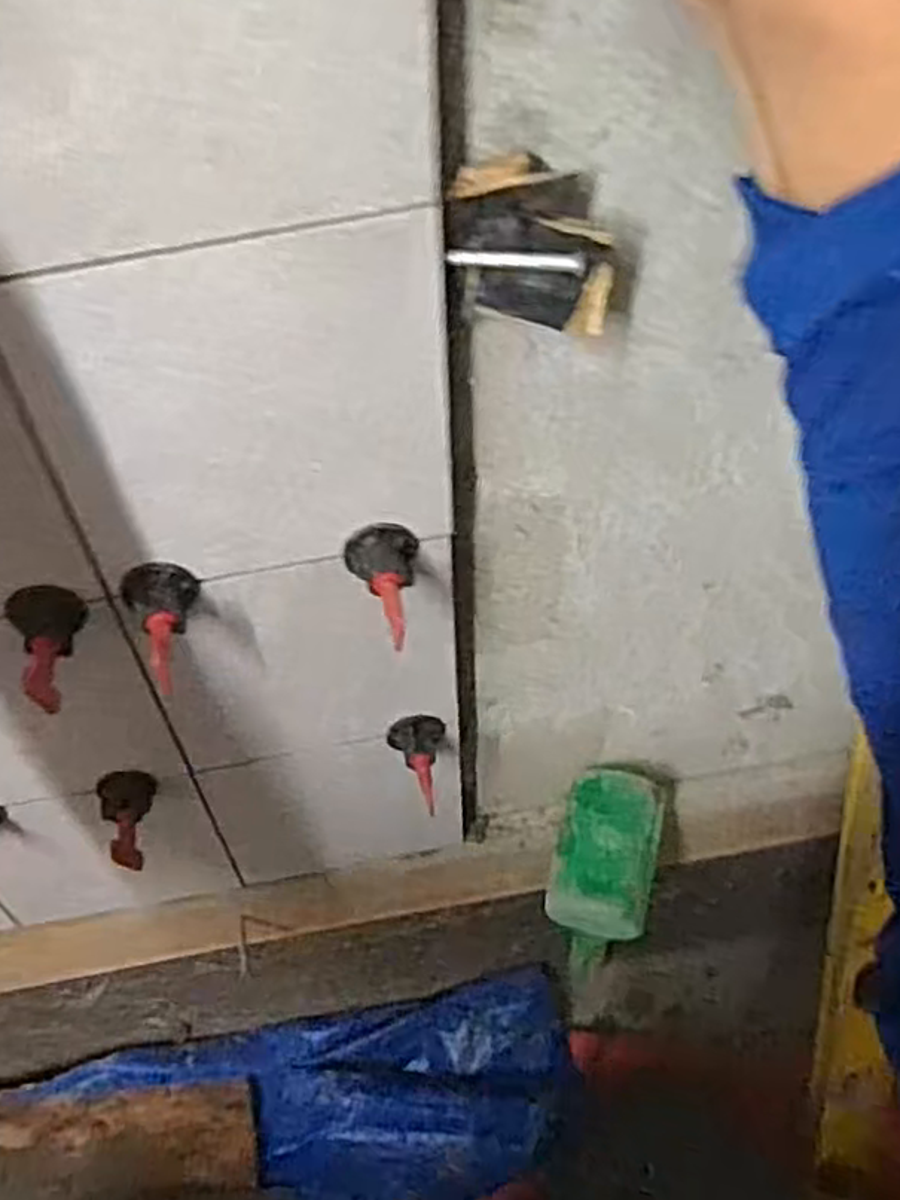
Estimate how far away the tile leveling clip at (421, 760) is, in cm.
54.1
